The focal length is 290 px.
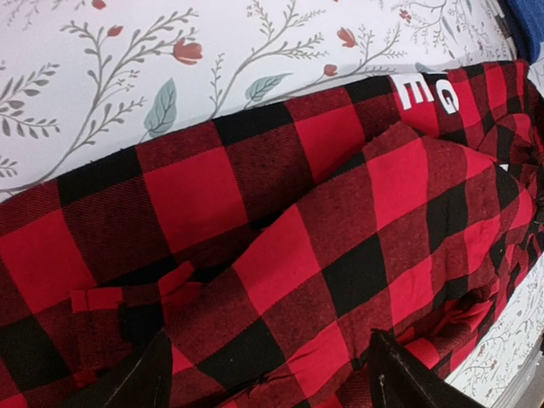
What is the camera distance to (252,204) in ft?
0.45

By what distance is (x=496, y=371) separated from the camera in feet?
0.89

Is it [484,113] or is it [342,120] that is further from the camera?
[484,113]

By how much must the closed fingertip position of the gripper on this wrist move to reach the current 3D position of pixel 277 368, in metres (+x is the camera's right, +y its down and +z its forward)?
(0.004, 0.038, 0.043)

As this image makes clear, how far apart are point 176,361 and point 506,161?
1.067 ft

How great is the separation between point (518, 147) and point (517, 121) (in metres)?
0.03

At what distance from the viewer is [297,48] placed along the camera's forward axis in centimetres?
15.7

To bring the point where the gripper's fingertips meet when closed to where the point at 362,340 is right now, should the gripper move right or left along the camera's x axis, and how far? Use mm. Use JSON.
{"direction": "right", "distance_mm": 58}

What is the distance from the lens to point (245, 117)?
5.47 inches

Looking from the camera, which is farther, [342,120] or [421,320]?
[421,320]

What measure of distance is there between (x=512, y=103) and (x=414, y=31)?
156 millimetres

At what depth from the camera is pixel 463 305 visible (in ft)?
0.61

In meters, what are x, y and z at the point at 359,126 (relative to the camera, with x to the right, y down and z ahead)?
(0.051, -0.042, 0.154)

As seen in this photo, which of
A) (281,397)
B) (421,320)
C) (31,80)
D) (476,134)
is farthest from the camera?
(476,134)

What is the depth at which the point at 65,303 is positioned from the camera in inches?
4.15

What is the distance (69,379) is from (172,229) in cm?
10.1

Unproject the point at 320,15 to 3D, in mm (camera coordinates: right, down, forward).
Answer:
(34, -121, 162)

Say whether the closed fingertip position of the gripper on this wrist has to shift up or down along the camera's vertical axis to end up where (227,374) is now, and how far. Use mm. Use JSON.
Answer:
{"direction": "down", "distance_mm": 34}

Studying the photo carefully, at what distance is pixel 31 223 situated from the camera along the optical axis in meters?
0.10

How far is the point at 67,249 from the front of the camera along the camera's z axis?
0.10m

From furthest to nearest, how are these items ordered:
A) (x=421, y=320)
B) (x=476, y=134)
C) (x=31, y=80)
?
(x=476, y=134)
(x=421, y=320)
(x=31, y=80)

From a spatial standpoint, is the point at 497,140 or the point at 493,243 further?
the point at 497,140

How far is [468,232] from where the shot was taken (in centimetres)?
17.2

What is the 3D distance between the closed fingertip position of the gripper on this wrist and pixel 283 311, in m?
0.04

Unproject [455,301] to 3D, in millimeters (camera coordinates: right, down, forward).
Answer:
(152, 83, 194)

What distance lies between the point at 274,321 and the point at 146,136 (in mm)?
107

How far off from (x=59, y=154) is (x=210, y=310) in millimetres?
103
